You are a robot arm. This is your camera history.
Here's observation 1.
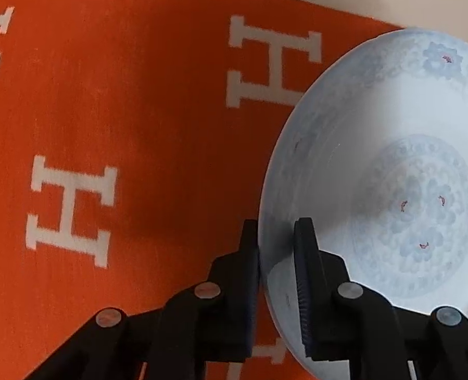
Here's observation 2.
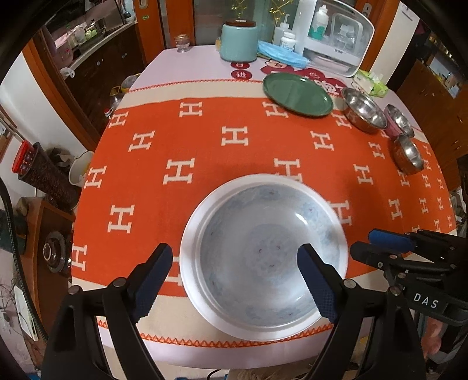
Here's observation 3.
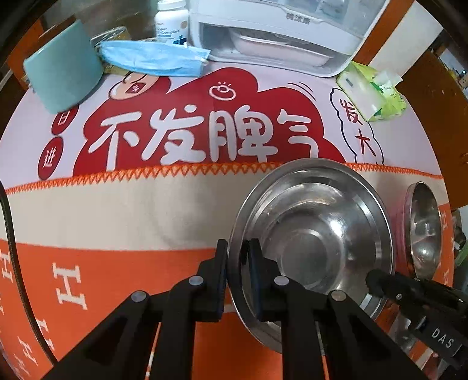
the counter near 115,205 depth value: 15cm
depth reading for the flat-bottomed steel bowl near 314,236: 16cm
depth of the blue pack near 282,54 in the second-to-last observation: 41cm
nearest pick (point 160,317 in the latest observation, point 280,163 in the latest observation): point 160,317 in the latest observation
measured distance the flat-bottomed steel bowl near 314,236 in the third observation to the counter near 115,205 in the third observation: 19cm
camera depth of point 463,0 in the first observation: 15cm
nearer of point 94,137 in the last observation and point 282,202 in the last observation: point 282,202 in the last observation
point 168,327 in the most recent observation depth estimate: 5cm
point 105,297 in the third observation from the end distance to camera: 13cm
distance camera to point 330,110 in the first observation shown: 12cm
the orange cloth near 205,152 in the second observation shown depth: 28cm
